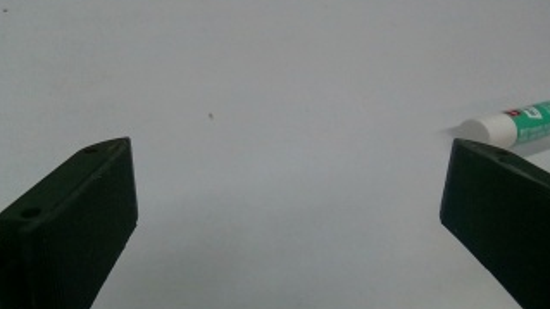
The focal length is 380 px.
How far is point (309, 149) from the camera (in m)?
0.23
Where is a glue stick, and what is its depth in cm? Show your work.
Location: (519, 125)
Edges: (516, 110), (524, 141)
Size in the image = sqrt((524 - 516)**2 + (141 - 110)**2) = 32 px
Actual size ~ 2.2 cm
Depth = focal length * actual size / size in the image = 380 * 2.2 / 32 = 26.1 cm
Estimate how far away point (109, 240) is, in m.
0.08
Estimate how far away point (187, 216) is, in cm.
19.0
